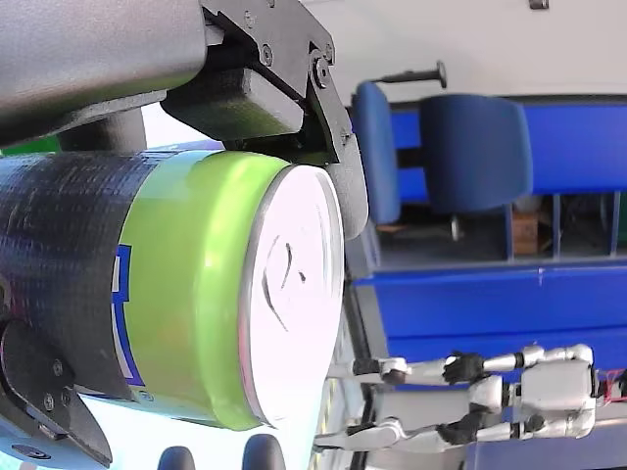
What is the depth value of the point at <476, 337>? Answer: 3313 millimeters
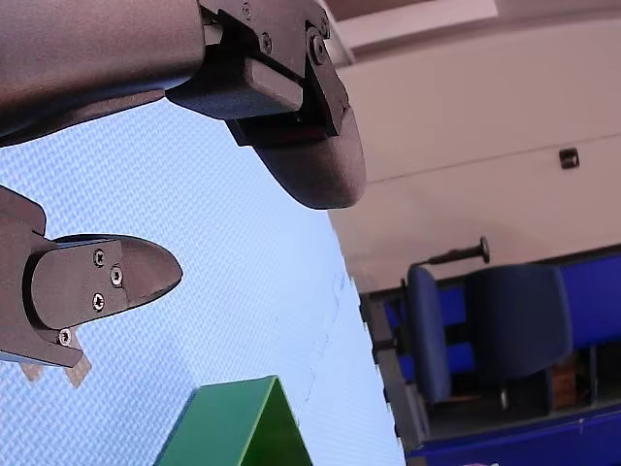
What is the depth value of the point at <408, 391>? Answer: 2898 millimeters
